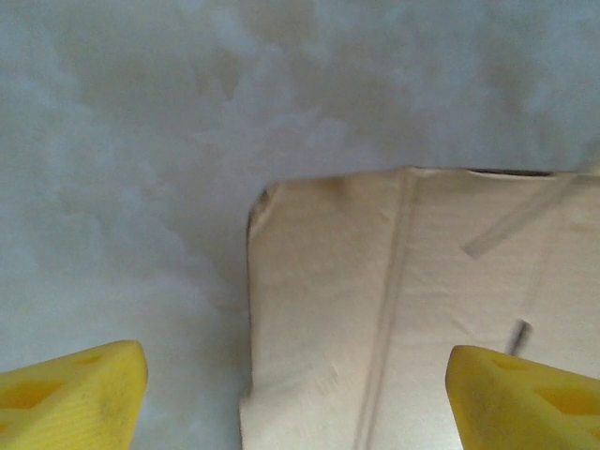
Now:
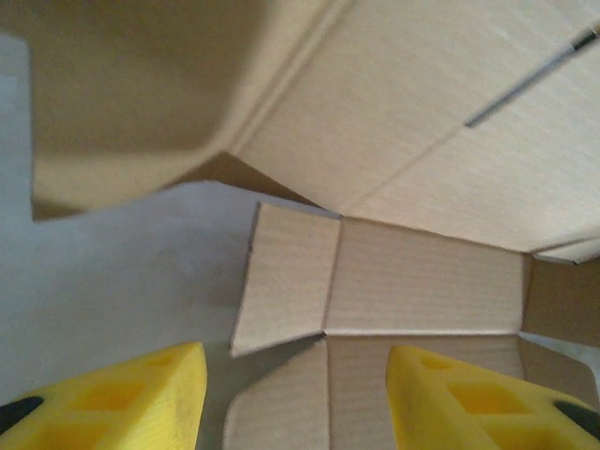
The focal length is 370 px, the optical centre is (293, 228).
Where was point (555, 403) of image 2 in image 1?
on the gripper
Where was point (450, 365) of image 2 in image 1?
on the gripper
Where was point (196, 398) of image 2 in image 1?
on the gripper
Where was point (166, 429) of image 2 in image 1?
on the gripper
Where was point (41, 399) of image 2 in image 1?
on the gripper
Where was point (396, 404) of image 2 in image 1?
on the gripper
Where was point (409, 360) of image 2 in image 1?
on the gripper
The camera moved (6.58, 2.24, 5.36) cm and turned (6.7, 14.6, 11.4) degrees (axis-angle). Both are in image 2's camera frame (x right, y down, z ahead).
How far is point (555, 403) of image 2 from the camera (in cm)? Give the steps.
In image 1: it moves with the camera, so can't triangulate
Estimated depth ≈ 6.4 cm
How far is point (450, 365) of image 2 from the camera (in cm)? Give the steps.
In image 1: it moves with the camera, so can't triangulate
Estimated depth ≈ 7.9 cm
